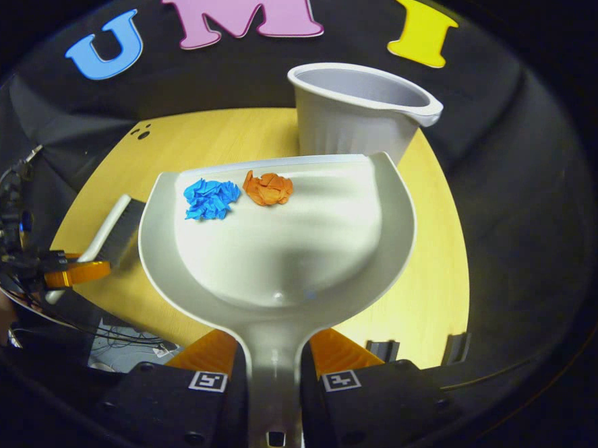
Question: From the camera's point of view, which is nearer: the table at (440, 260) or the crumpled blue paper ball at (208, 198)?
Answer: crumpled blue paper ball

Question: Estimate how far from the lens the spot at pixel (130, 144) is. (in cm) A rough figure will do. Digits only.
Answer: 51

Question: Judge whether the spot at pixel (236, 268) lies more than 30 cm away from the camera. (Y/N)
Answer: N.

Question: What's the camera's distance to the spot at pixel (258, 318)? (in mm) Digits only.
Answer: 125

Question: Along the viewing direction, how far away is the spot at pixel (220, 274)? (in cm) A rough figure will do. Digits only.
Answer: 15

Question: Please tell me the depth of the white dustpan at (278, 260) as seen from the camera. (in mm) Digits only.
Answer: 158

